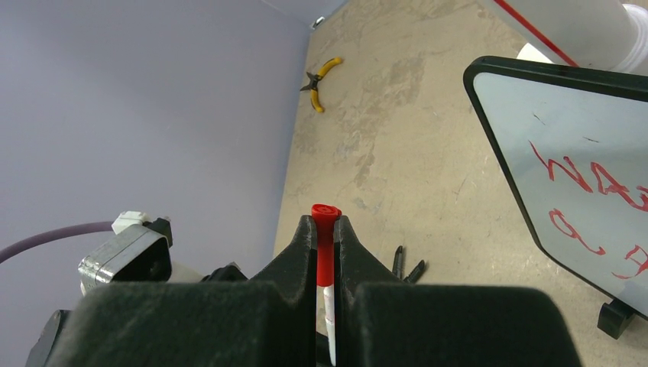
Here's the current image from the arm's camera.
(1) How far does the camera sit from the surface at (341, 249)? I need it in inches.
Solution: 4.0
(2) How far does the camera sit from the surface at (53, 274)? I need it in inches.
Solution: 21.7
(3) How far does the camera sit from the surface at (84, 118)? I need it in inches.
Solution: 23.4
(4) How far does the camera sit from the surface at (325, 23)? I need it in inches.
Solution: 30.9
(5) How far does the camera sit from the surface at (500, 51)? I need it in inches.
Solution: 14.9
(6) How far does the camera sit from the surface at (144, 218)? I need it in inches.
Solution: 8.8
